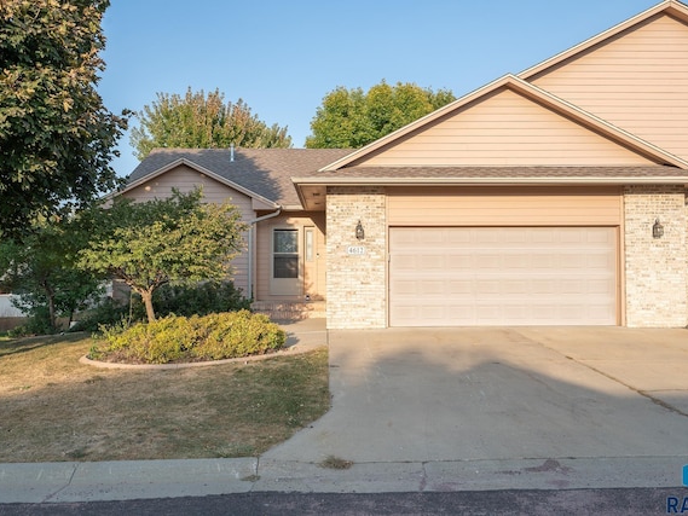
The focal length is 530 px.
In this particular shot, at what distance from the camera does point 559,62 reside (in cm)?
1410

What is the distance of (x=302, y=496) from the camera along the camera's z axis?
4171 millimetres

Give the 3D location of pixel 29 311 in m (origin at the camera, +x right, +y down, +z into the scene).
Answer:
(-8.79, 1.49, 14.71)

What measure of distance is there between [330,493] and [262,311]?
1069 centimetres

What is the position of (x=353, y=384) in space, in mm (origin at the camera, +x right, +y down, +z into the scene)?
(130, 1724, 7218)

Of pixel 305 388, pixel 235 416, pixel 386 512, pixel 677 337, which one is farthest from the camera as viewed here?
pixel 677 337

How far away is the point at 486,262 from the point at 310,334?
430 centimetres

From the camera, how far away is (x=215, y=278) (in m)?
9.92

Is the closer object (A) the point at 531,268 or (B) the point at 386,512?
(B) the point at 386,512

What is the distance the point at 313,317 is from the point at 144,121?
26.3 meters

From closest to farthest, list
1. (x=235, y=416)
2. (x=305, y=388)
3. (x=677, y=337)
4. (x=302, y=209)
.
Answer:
(x=235, y=416)
(x=305, y=388)
(x=677, y=337)
(x=302, y=209)

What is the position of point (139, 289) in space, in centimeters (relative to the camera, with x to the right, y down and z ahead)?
(-396, 61, 1021)

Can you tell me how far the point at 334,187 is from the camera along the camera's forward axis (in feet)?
38.7

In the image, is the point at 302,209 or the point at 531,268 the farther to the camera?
the point at 302,209

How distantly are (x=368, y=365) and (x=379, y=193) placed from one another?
4694 millimetres

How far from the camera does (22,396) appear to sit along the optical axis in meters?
6.80

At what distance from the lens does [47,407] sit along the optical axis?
20.6 ft

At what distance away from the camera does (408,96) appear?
3492 centimetres

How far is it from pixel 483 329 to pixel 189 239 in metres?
6.48

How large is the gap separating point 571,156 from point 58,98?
34.6ft

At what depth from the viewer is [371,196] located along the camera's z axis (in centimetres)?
1185

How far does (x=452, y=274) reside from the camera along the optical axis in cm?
1211
